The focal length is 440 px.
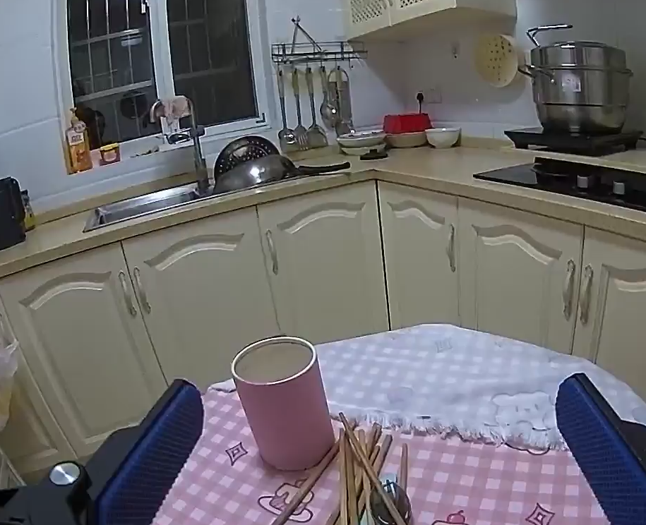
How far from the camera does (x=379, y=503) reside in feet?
1.074

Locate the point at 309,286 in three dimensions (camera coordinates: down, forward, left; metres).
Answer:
(0.082, 1.494, 0.046)

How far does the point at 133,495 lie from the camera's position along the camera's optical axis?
0.074 m

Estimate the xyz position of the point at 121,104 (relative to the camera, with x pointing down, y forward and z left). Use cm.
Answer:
(-66.0, 164.1, 88.2)

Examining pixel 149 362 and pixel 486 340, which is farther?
pixel 149 362

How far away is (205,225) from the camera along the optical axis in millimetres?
1282

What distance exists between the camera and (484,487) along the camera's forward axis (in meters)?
0.333

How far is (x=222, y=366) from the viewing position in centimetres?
142.5

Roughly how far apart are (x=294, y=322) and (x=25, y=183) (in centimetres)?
123.0

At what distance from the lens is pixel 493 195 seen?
100.3cm

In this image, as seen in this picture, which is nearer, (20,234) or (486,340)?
(486,340)

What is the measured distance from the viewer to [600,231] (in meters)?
0.753

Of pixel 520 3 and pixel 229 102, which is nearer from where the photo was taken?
pixel 520 3

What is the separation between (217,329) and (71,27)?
1.409 m

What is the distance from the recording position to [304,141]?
1.931 meters

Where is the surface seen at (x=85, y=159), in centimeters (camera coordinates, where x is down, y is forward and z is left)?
(-41.1, 157.8, 99.2)

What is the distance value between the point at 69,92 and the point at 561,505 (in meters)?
2.002

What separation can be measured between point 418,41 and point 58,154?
1687mm

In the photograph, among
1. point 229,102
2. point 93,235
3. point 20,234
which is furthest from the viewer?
point 229,102

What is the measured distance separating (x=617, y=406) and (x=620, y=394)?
0.98 inches

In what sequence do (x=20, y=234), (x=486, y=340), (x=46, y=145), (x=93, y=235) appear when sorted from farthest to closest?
(x=46, y=145)
(x=20, y=234)
(x=93, y=235)
(x=486, y=340)

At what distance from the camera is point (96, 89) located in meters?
1.573

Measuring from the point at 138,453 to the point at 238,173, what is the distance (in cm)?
146.9
